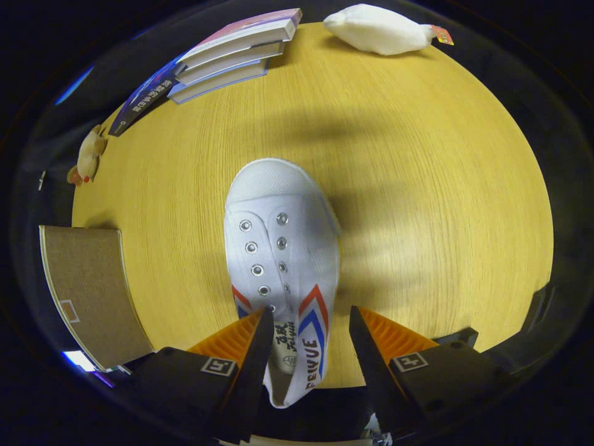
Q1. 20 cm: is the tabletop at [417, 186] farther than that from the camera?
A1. No

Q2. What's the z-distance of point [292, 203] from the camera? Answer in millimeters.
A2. 134 mm

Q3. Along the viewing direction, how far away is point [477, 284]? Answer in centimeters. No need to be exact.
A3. 13 cm

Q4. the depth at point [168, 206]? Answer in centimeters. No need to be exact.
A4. 23 cm

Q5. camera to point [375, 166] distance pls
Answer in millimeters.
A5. 165 mm

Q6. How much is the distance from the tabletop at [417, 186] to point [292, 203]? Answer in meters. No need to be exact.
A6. 0.11 m

